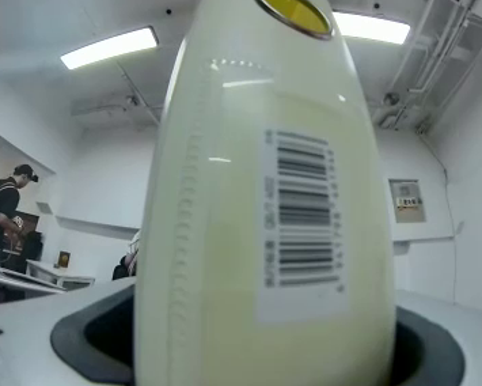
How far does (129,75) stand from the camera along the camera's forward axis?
226.2 cm

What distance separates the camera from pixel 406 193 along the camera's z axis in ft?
6.659

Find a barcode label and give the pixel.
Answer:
(299, 207)

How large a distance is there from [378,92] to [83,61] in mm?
3340

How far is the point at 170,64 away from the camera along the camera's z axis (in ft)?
6.989

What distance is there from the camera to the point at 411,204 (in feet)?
6.480

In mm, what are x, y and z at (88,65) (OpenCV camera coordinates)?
(-2072, -1684, 2108)

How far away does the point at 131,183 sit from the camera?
2.605 metres

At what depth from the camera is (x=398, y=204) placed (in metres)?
2.009

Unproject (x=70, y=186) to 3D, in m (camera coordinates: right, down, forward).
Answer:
(-2.743, -0.065, 2.744)

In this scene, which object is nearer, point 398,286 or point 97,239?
point 398,286

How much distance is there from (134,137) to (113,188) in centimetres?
84.0

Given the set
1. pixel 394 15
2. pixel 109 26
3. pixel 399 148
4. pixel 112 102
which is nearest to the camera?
pixel 394 15

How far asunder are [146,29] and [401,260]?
11.057 ft

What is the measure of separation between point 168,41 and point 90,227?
8.803 ft

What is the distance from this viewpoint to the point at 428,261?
1755 mm

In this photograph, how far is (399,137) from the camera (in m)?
2.287

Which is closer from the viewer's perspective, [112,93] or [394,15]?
[394,15]
